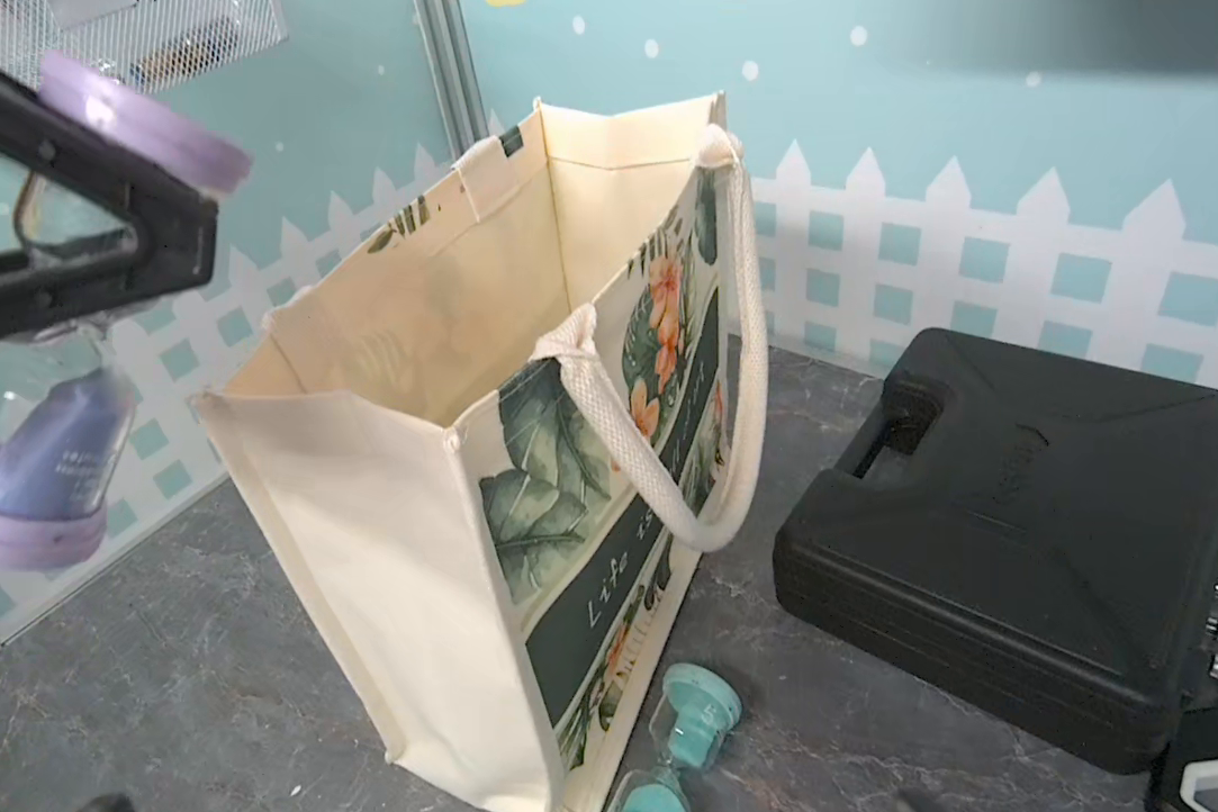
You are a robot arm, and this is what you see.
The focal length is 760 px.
Question: Which is the closer of the two, the purple hourglass or the cream canvas bag?
Answer: the purple hourglass

Question: Would you mind estimating how wide the cream canvas bag is? No need to be exact. Say it as you would aloud.
Answer: two hundred fifty-nine millimetres

